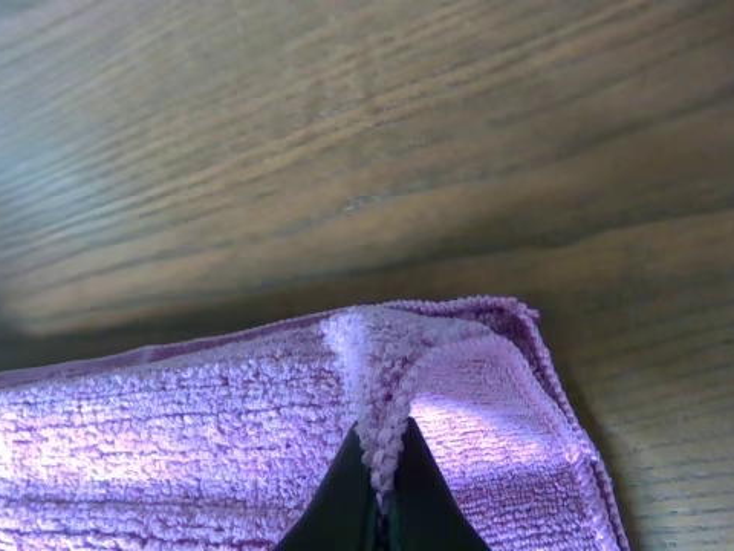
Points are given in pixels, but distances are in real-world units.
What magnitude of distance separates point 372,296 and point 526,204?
0.058 metres

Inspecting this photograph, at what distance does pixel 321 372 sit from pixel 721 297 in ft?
0.362

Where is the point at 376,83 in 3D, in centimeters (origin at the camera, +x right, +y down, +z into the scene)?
(0.4, -6.9, 17.8)

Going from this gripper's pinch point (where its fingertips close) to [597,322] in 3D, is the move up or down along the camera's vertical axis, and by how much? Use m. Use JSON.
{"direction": "up", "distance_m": 0.021}

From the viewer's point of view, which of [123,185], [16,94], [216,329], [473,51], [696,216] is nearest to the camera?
[696,216]

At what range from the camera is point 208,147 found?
0.206 m

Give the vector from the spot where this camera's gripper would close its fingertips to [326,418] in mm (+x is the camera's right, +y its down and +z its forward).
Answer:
(-14, 6, 46)

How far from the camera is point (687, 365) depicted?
5.15 inches

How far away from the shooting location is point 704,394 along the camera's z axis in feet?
0.421

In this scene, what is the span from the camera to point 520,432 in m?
0.134

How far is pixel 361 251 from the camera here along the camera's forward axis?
0.172m

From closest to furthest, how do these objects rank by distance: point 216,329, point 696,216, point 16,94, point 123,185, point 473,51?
point 696,216 < point 473,51 < point 216,329 < point 123,185 < point 16,94

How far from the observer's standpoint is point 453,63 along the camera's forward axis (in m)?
0.168

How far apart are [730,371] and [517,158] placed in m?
0.083

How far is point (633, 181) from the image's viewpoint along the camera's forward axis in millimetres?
141

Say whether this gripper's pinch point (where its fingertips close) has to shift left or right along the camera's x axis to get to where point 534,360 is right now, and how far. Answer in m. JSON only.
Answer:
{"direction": "right", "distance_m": 0.047}

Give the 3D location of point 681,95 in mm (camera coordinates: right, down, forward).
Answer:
(91, -52, 139)

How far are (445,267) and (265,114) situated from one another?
0.097 metres

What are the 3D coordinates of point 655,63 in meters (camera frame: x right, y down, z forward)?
(0.085, -0.063, 0.143)

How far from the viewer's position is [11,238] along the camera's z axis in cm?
24.8

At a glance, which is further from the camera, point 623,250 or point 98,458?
point 98,458

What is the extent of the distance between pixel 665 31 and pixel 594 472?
12.9 cm

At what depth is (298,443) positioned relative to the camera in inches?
5.72

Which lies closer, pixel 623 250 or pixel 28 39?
pixel 623 250

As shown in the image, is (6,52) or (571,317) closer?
(571,317)

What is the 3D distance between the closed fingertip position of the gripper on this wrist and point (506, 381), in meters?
0.053

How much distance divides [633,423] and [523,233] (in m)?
0.062
